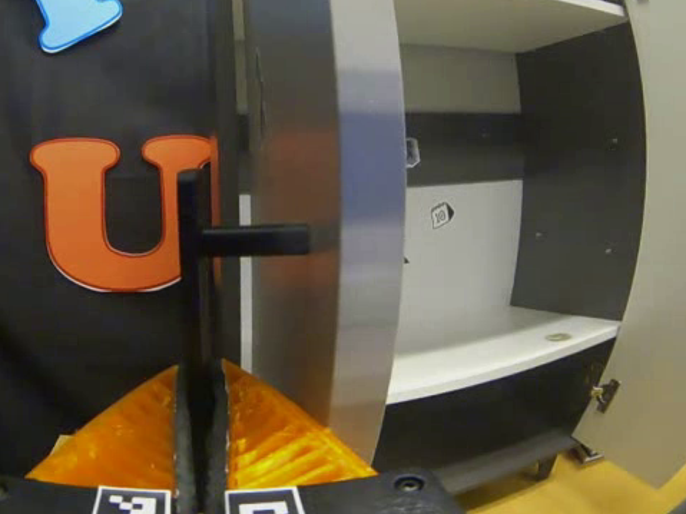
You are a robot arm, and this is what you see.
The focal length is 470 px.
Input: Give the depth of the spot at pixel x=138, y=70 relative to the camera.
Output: Roughly 0.575 meters.
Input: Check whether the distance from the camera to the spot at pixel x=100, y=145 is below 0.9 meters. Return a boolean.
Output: True
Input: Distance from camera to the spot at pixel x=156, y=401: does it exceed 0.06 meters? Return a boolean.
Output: True
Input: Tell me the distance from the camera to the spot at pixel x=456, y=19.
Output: Roughly 0.413 meters.
